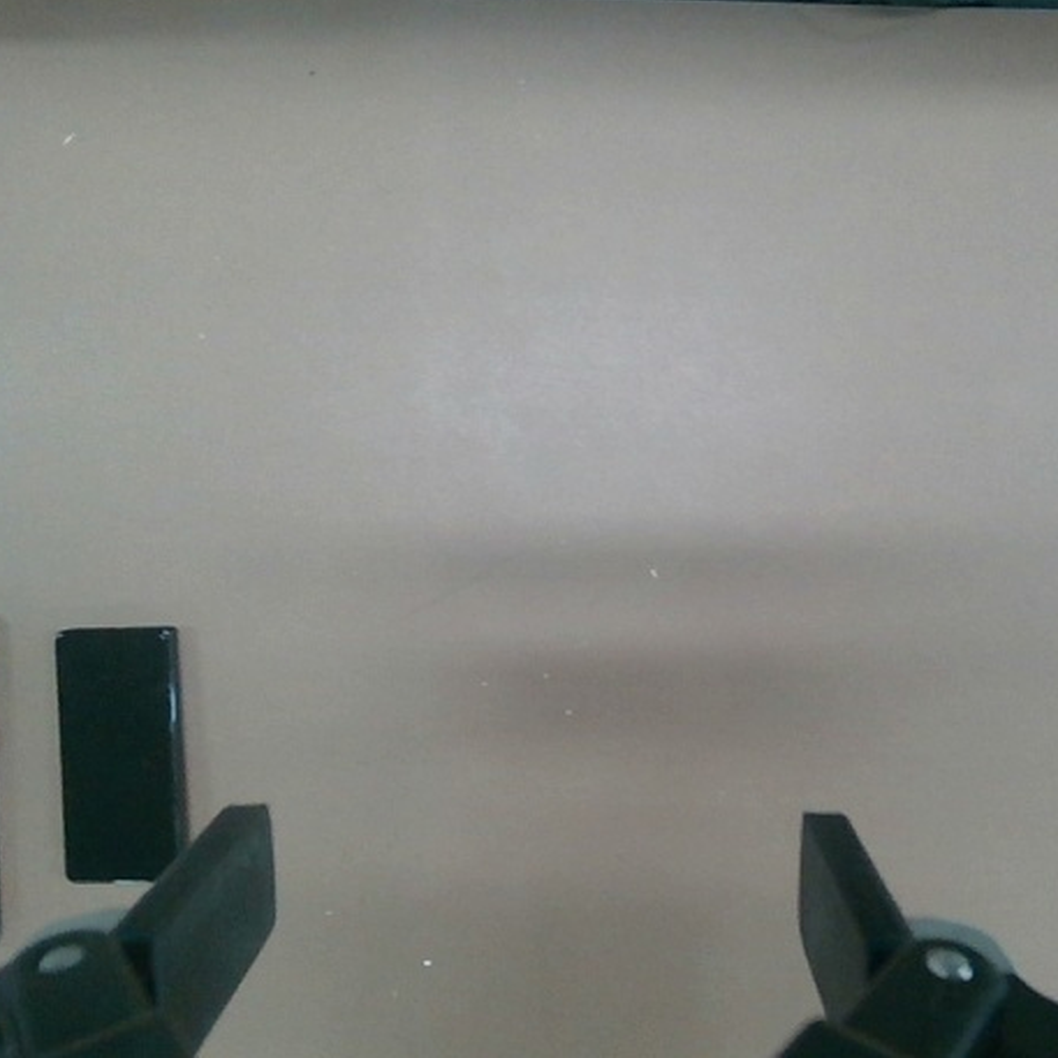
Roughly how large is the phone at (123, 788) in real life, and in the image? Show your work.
Physical span ≈ 15.7 cm
Edges: (116, 629), (128, 881)
Span in the image = √((128 − 116)² + (881 − 629)²) = 252 px
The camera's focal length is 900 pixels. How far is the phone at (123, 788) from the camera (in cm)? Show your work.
Depth = focal length × physical span / span in the image = 900 × 15.7 / 252 = 56.1 cm
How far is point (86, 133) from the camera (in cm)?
52.5
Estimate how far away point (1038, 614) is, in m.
0.543
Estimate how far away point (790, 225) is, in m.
0.529
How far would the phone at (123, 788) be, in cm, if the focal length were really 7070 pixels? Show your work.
Depth = focal length × physical span / span in the image = 7070 × 15.7 / 252 = 440.5 cm
